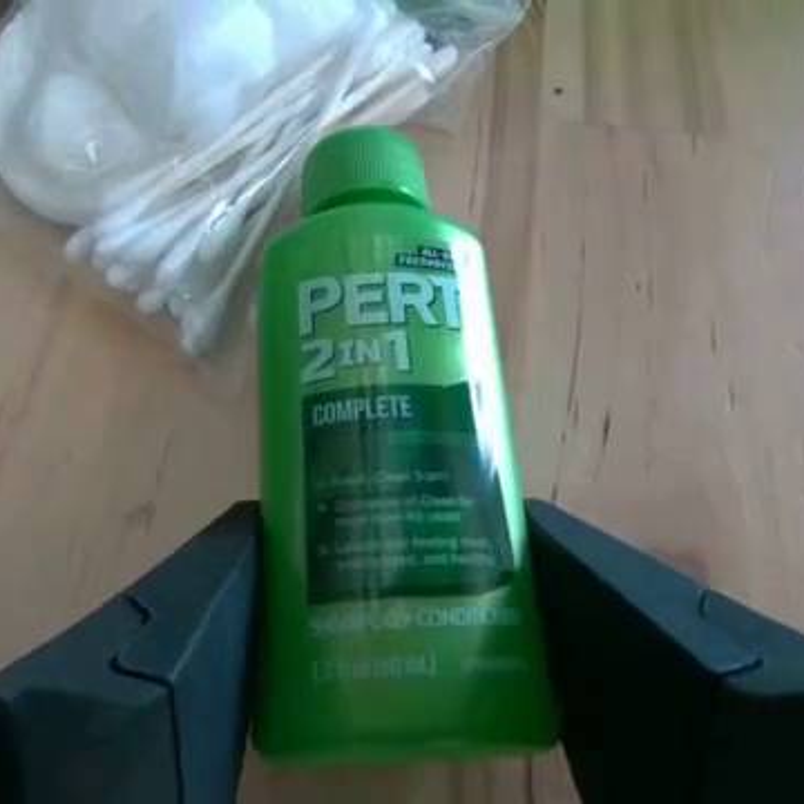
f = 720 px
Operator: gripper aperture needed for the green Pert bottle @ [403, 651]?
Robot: around 0.034 m
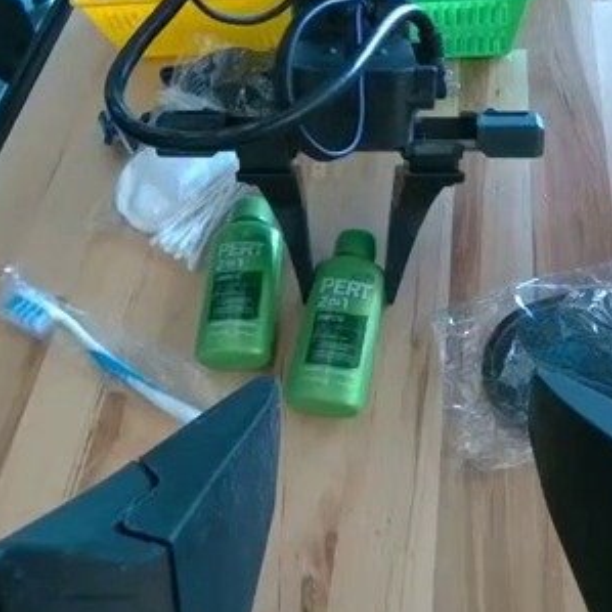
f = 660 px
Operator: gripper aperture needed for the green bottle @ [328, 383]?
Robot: around 0.037 m
